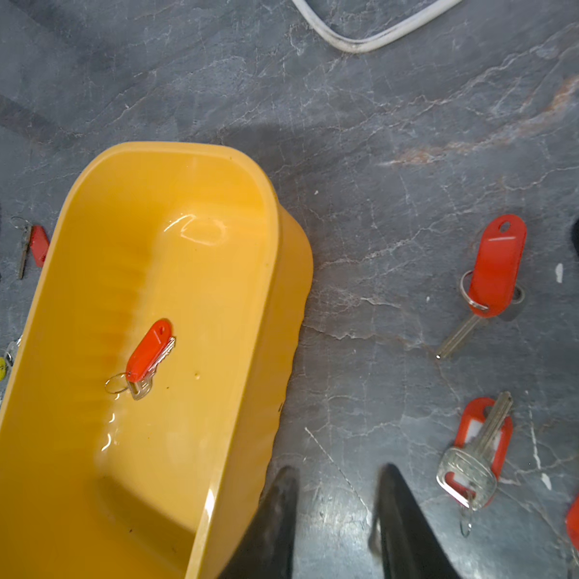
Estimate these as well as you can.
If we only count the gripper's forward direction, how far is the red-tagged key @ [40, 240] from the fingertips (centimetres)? 24.4
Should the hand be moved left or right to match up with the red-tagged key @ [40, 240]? left
